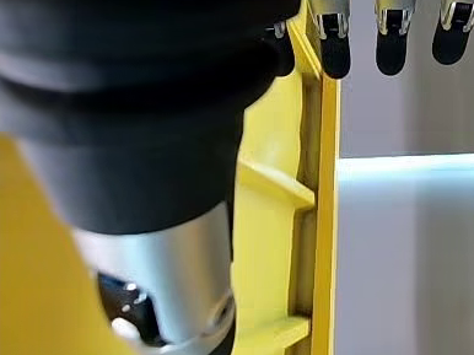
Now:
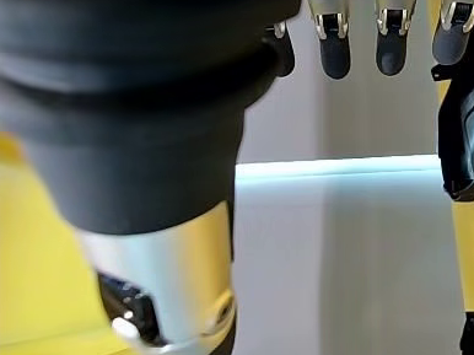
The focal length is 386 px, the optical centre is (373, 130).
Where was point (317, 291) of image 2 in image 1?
[412, 293]
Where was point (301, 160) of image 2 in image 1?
[392, 155]
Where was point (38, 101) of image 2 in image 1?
on the gripper
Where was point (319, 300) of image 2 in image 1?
[415, 303]
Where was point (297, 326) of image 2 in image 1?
[392, 328]
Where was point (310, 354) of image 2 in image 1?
out of view
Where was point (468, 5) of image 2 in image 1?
on the gripper
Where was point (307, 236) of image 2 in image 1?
[400, 234]
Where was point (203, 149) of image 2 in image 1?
on the gripper
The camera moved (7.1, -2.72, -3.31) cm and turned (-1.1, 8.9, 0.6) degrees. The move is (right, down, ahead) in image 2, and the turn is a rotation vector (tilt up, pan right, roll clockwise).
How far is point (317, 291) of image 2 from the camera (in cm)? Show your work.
Same point in image 1: (412, 293)
Lens distortion: small
With the camera's turn undone = (412, 293) rotated by (1.1, -8.9, -0.6) degrees = (353, 284)
Shift in x = 353 - 317 = 36 px
Pixels from centre = 353 - 373 = -20 px
Depth = (focal length × move right - pixels from centre × move ahead) / shift = (386 × 7.1 - (-20) × (-3.31)) / 36 = (2740.6 - 66.2) / 36 = 2674.4 / 36 = 74.3 cm
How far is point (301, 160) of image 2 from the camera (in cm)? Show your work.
Same point in image 1: (392, 155)
Lens distortion: small
With the camera's turn undone = (392, 155) rotated by (1.1, -8.9, -0.6) degrees = (332, 148)
Shift in x = 332 - 301 = 31 px
Pixels from centre = 332 - 373 = -41 px
Depth = (focal length × move right - pixels from centre × move ahead) / shift = (386 × 7.1 - (-41) × (-3.31)) / 31 = (2740.6 - 135.71) / 31 = 2604.89 / 31 = 84.0 cm
